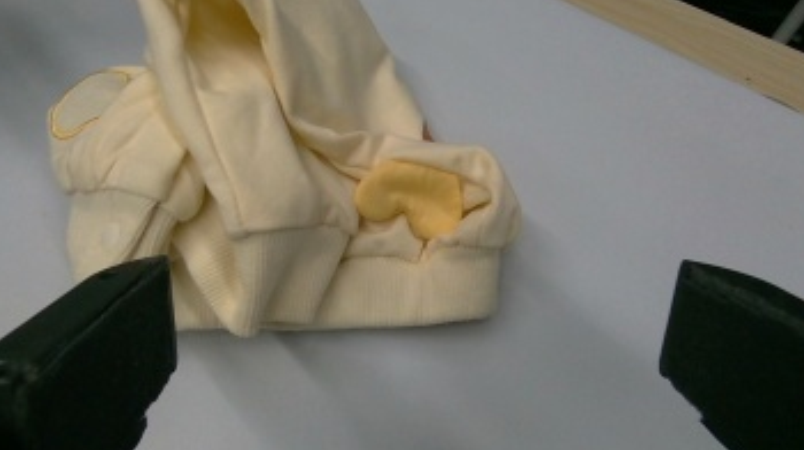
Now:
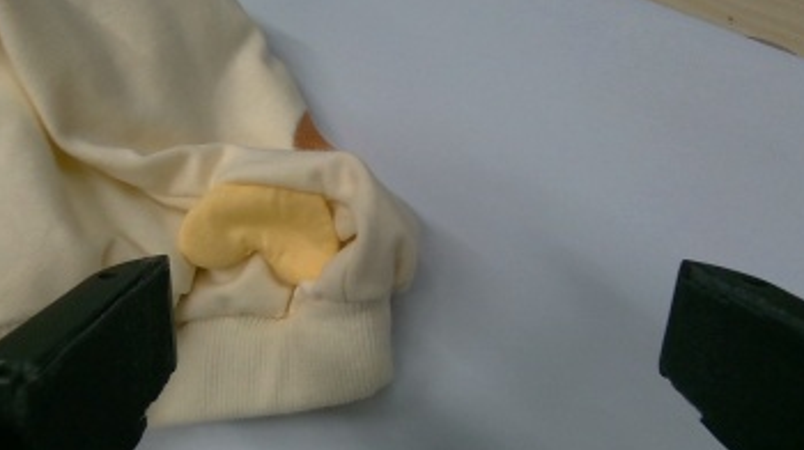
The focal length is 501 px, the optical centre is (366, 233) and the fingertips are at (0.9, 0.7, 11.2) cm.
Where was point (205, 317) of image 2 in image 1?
[364, 255]
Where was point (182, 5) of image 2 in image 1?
[351, 32]
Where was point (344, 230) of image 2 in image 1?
[471, 201]
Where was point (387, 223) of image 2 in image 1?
[508, 196]
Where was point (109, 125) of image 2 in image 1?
[314, 111]
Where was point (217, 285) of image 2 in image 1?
[373, 233]
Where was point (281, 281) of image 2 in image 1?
[417, 235]
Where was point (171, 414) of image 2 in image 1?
[338, 320]
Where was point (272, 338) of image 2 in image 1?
[412, 273]
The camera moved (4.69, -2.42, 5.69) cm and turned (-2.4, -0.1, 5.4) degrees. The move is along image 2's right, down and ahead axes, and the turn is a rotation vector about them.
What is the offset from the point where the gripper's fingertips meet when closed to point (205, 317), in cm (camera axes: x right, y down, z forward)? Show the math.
Same point in image 1: (364, 255)
Lens distortion: small
Corrected for the turn = (364, 255) rotated by (2.4, 0.1, -5.4) degrees = (366, 234)
Parallax in x = 366 - 205 = 161 px
Pixels from centre = 366 - 366 = 0 px
Depth = (focal length × move right - pixels from centre × move ahead) / parallax = (501 × 4.69 - 0 × 5.69) / 161 = (2349.69 - 0) / 161 = 2349.69 / 161 = 14.6 cm
Right of the camera = (x - centre x) × depth / focal length = (205 - 366) × 14.6 / 501 = -4.7 cm
Down from the camera = (y - centre y) × depth / focal length = (317 - 233) × 14.6 / 501 = 2.4 cm
From the fingertips = (right, down, depth) - fingertips = (-4.7, 2.4, 14.6) - (0.9, 0.7, 11.2) = (-5.6, 1.7, 3.4) cm
Between the fingers? no
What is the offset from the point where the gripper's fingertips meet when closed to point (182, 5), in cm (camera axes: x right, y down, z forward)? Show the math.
Same point in image 1: (351, 32)
Lens distortion: small
Corrected for the turn = (351, 32) rotated by (2.4, 0.1, -5.4) degrees = (331, 10)
Parallax in x = 331 - 182 = 149 px
Pixels from centre = 331 - 366 = -35 px
Depth = (focal length × move right - pixels from centre × move ahead) / parallax = (501 × 4.69 - (-35) × 5.69) / 149 = (2349.69 - (-199.15)) / 149 = 2548.84 / 149 = 17.1 cm
Right of the camera = (x - centre x) × depth / focal length = (182 - 366) × 17.1 / 501 = -6.3 cm
Down from the camera = (y - centre y) × depth / focal length = (5 - 233) × 17.1 / 501 = -7.8 cm
From the fingertips = (right, down, depth) - fingertips = (-6.3, -7.8, 17.1) - (0.9, 0.7, 11.2) = (-7.2, -8.5, 5.9) cm
Between the fingers? no
